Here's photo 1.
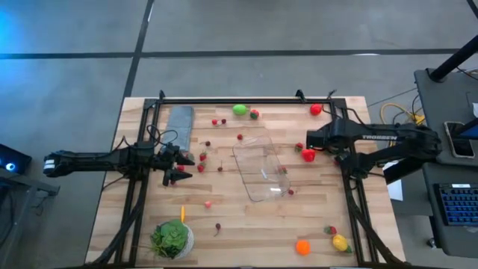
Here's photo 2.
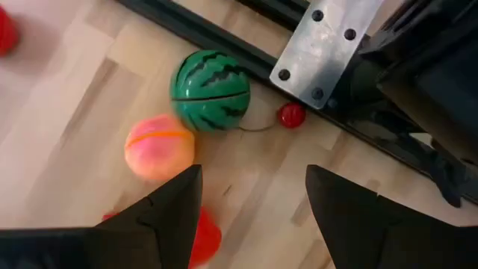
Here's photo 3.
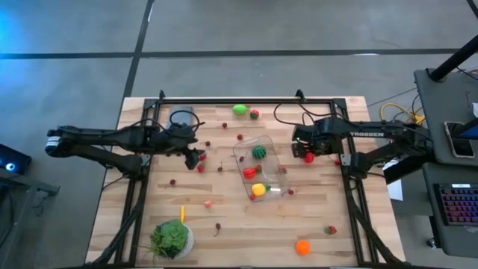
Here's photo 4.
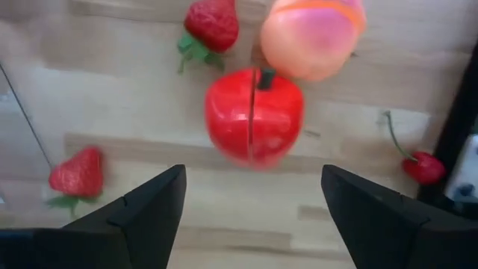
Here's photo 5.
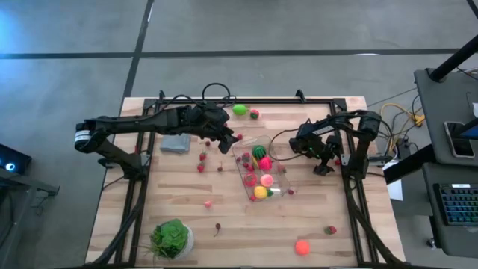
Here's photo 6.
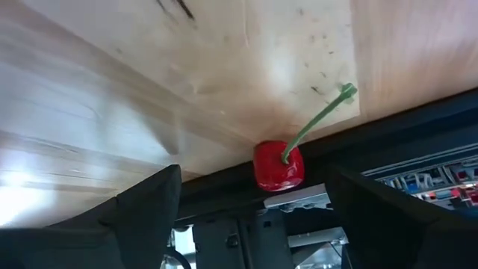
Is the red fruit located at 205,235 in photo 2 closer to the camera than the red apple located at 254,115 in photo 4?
No.
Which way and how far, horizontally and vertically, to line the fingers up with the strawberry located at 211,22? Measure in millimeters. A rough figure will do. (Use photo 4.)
Left 25 mm and up 66 mm.
